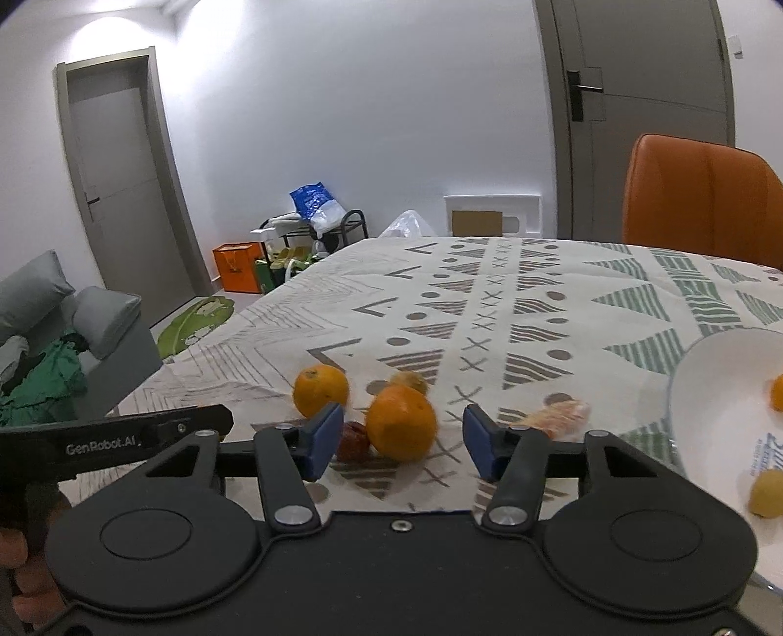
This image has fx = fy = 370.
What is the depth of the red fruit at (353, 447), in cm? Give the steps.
Real span ≈ 2.5 cm
Endpoints: (351, 464), (357, 421)
Apparent span = √((357 − 351)² + (464 − 421)²) = 43 px
Distance from the camera = focal length × real span / apparent span = 370 × 2.5 / 43 = 21.5 cm
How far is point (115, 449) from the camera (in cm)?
10.7
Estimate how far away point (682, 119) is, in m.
1.022
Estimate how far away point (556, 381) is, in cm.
23.1
